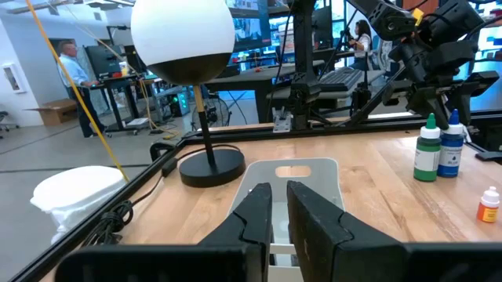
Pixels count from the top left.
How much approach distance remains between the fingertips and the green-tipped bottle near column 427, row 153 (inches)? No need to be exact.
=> 12 in
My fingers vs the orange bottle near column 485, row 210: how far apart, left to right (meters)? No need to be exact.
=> right: 0.30 m
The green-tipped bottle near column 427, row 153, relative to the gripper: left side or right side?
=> right
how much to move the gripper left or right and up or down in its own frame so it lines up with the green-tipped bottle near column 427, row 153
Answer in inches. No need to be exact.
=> right: 11 in and down: 4 in
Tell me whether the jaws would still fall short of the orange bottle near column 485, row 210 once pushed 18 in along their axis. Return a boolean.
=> false
